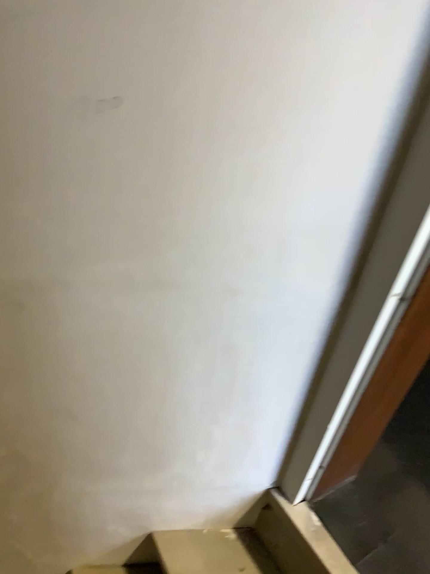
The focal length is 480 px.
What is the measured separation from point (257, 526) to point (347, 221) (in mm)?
751

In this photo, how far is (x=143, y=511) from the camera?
94 cm

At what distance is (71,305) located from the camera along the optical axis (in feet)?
1.87

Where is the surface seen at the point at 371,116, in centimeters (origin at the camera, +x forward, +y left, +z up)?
(43, -14, 15)

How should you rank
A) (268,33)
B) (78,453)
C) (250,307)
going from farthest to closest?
(78,453) → (250,307) → (268,33)

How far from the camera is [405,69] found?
16.1 inches

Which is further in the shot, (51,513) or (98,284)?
(51,513)

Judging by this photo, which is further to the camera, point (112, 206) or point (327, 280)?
point (327, 280)

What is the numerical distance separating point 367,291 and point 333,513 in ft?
1.67

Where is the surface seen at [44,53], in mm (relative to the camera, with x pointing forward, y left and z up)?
(385, 136, 183)

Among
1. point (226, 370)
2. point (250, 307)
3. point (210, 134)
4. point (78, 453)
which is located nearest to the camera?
point (210, 134)

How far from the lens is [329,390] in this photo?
2.21 ft

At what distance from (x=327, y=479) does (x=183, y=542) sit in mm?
330

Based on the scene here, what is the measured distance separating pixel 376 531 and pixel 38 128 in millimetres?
851

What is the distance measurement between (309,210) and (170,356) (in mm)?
275

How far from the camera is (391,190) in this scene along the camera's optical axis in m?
0.49

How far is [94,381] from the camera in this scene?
659 mm

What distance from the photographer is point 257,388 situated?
2.28ft

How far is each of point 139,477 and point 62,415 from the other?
0.74 ft

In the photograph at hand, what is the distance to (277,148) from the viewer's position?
45cm

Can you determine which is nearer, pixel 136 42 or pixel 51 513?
pixel 136 42

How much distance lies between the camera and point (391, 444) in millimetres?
998

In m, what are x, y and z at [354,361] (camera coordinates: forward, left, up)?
(0.63, -0.19, -0.11)
